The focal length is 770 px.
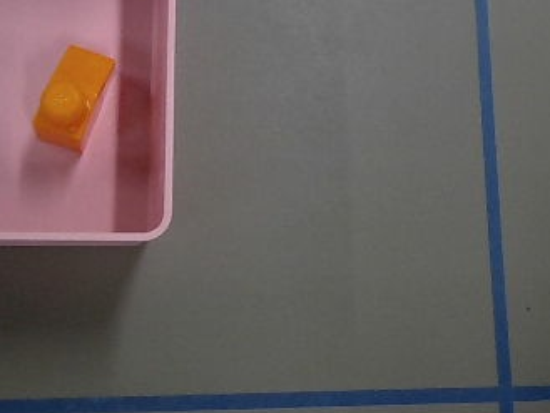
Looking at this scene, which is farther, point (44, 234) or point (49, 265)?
point (49, 265)

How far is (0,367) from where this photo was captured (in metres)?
0.479

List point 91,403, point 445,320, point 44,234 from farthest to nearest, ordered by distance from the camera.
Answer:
1. point 445,320
2. point 91,403
3. point 44,234

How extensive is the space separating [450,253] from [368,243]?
0.194 feet

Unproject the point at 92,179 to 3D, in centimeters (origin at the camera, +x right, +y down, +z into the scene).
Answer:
(-11.9, -1.8, 50.6)

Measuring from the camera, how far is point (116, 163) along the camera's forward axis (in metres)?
0.511

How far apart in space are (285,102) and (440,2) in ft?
0.481

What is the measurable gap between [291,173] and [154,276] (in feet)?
0.379

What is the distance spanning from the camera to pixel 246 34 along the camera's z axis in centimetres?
54.3

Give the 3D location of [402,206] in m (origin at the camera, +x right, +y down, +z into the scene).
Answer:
(0.089, 0.000, 0.539)

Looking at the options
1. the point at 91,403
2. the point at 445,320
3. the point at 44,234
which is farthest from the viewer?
the point at 445,320

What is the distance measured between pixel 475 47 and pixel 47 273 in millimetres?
344

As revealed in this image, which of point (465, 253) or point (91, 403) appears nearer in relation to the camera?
point (91, 403)

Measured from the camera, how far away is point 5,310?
48.5 centimetres

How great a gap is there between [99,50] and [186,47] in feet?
0.194

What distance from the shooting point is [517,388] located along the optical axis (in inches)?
20.89

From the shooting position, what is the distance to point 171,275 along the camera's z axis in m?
0.505

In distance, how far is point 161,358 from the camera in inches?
19.50

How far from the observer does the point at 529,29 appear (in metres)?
0.581

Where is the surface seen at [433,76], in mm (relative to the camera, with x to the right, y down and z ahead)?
(116, -96, 561)

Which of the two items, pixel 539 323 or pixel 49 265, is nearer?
pixel 49 265

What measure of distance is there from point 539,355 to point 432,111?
185 millimetres

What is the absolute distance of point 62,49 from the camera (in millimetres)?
518
